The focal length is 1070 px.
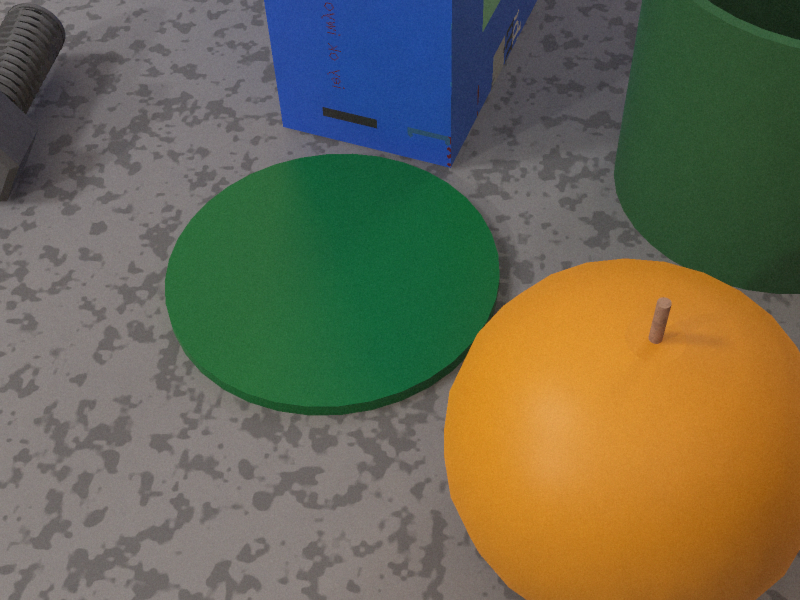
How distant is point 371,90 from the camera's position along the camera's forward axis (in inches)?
12.32

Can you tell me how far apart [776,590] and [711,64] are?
12.0 centimetres

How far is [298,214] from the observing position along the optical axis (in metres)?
0.309

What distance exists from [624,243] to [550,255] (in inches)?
0.86

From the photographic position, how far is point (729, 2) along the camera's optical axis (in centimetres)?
31.4

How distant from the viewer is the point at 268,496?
0.837ft

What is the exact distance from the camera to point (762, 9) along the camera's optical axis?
31.7cm

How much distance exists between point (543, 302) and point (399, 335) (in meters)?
0.078

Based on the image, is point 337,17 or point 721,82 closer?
point 721,82

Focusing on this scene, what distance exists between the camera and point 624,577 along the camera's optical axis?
0.189m

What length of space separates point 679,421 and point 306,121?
184mm

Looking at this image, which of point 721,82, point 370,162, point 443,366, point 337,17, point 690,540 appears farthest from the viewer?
point 370,162

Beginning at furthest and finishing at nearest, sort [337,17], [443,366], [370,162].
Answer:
[370,162] > [337,17] > [443,366]

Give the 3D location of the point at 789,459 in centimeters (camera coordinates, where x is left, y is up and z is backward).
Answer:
(-6.9, -2.8, -19.0)

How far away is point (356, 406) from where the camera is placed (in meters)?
0.268

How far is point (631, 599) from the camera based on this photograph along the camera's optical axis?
0.192 m

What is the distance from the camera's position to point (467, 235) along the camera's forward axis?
0.302 m

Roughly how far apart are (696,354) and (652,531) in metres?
0.032

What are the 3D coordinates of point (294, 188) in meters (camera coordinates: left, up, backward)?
(0.031, 0.033, -0.316)

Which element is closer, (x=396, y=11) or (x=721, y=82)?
(x=721, y=82)

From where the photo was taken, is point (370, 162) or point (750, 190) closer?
point (750, 190)

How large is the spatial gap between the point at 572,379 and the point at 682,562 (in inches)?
1.45

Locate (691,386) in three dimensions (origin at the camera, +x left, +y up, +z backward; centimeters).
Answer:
(-5.1, -1.5, -18.8)
